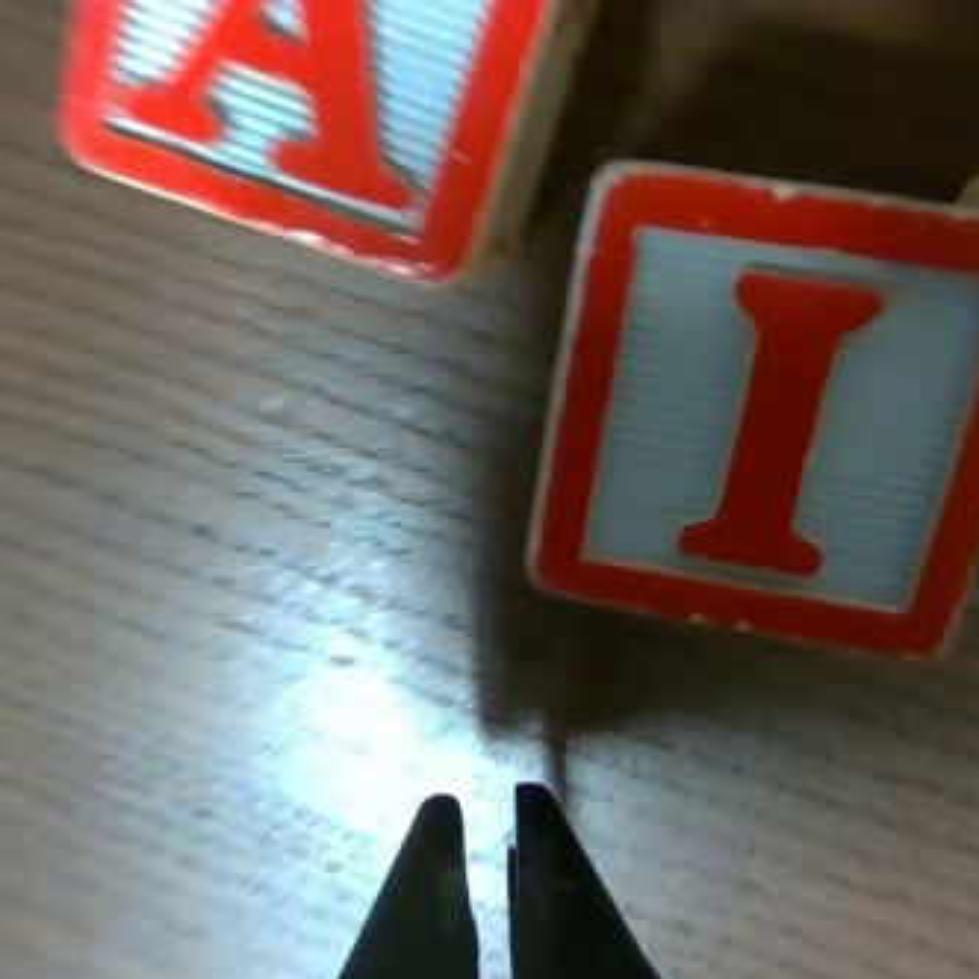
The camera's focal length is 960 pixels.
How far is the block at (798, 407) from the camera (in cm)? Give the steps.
Actual size ~ 2.9 cm
Edges: (763, 630), (834, 190)
Apparent size = sqrt((834 - 763)**2 + (630 - 190)**2) = 446 px
Distance from the camera = focal length * actual size / apparent size = 960 * 2.9 / 446 = 6.2 cm
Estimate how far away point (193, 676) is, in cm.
11.2
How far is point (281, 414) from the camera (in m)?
0.100
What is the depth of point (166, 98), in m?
0.062
